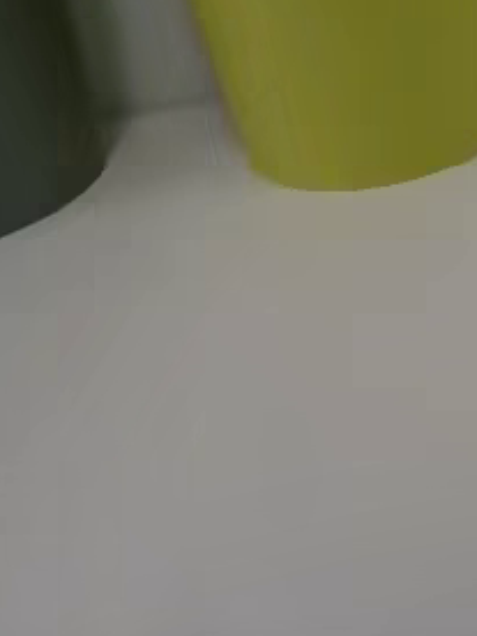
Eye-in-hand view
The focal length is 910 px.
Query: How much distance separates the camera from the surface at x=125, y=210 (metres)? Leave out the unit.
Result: 0.505
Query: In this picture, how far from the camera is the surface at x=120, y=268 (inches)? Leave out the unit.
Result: 17.7
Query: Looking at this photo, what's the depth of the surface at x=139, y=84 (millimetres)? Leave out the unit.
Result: 632
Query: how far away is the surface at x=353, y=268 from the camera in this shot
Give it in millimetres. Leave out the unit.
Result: 396
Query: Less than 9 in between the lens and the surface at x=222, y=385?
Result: nope
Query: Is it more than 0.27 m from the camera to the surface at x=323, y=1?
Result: yep
